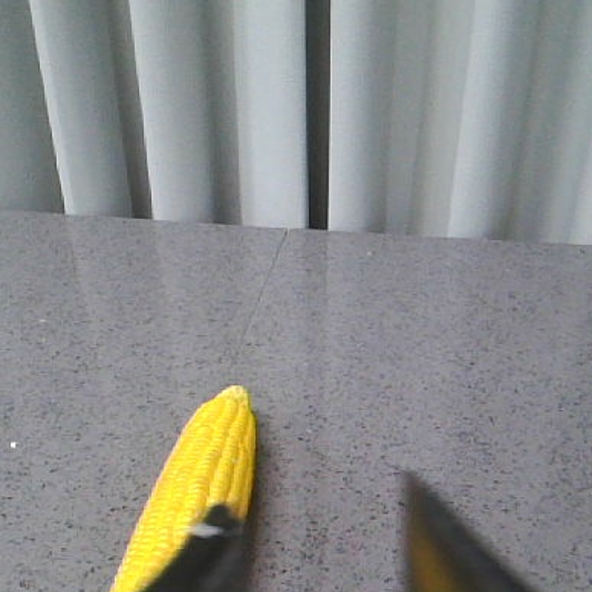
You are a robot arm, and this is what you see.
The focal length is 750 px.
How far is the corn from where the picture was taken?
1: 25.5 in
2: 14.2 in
2: 14.2 in
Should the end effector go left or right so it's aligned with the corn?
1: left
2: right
1: left
